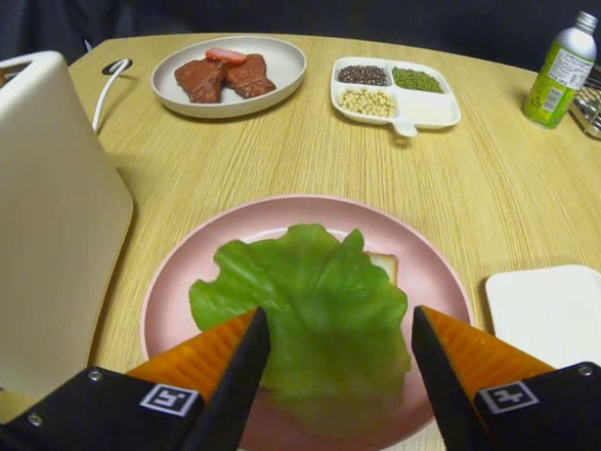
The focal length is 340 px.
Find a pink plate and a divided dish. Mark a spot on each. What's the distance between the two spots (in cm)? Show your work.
Pink plate: pixel (169, 298), depth ≈ 17.7 cm
Divided dish: pixel (435, 109), depth ≈ 38.9 cm
Difference across the image ≈ 28.7 cm
Depth difference = 38.9 - 17.7 = 21.2 cm
Total distance = √(difference across the image² + depth difference²) = √(28.7² + 21.2²) = 35.7 cm
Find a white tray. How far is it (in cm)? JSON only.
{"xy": [558, 314], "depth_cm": 20.9}
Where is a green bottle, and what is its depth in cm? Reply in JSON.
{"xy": [559, 73], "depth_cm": 36.2}
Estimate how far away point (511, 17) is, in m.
0.553
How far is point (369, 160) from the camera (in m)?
0.327
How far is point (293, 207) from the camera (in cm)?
23.8
